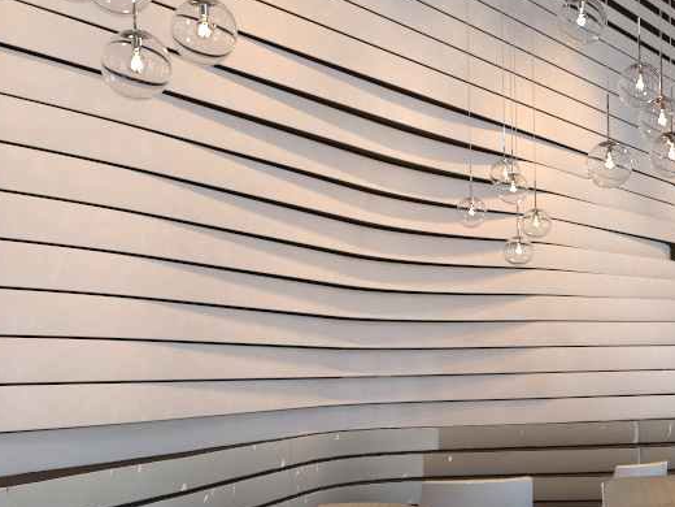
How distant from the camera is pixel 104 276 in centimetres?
484

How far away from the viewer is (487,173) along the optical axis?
24.8ft

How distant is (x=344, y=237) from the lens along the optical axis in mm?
6714

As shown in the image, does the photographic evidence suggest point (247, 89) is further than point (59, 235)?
Yes

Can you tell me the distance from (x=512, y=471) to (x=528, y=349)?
859 mm

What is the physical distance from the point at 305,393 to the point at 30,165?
2.76 metres

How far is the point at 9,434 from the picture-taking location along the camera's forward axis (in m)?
4.46

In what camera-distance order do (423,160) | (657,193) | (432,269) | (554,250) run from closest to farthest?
(423,160)
(432,269)
(554,250)
(657,193)

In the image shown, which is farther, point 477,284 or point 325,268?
point 477,284

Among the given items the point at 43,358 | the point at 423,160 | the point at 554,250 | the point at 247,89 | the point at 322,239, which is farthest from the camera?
the point at 554,250

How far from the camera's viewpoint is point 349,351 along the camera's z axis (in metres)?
7.31

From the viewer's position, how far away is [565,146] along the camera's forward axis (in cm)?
837

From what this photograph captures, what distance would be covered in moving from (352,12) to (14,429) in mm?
3051

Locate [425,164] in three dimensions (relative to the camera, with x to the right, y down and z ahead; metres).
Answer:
(0.53, -0.53, 7.05)

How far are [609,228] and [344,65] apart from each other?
3.34m

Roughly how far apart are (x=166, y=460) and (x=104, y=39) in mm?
1821

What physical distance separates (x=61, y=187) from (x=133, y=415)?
100 centimetres

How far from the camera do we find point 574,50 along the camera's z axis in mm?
8560

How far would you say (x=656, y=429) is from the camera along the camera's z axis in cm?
789

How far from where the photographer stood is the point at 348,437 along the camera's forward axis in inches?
294

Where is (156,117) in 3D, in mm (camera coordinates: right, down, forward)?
(-778, -575, 5180)

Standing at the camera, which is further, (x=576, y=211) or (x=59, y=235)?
(x=576, y=211)

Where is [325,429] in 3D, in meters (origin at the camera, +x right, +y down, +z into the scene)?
(-0.08, 1.13, 7.34)
